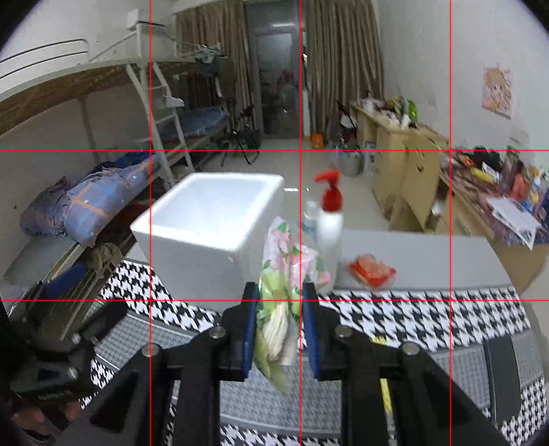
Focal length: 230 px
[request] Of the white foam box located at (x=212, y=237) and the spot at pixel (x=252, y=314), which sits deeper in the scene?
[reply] The white foam box located at (x=212, y=237)
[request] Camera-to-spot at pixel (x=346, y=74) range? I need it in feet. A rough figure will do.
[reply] 9 ft
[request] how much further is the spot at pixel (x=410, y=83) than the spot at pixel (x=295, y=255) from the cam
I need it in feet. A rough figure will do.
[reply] 6 ft
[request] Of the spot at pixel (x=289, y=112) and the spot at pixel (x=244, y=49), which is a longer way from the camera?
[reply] The spot at pixel (x=289, y=112)
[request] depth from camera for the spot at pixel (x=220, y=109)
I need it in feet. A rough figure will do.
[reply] 11 ft
